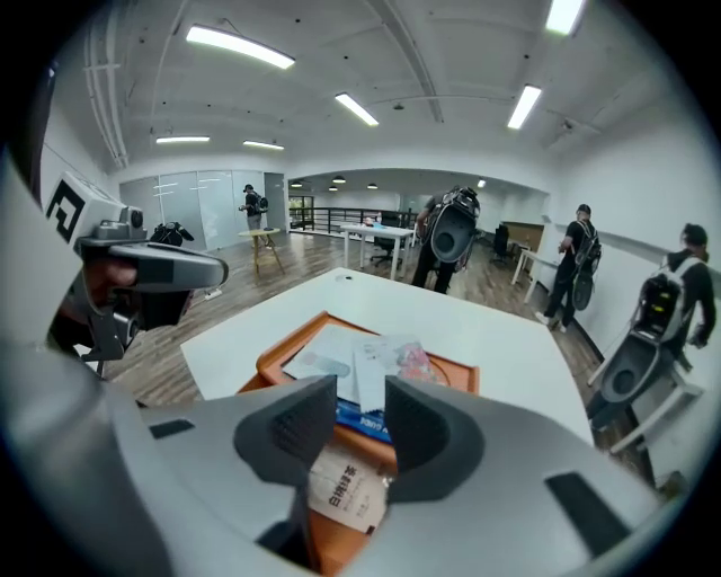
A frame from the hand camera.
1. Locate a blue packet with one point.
<359, 418>
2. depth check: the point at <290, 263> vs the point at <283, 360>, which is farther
point at <290, 263>
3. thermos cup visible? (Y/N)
N
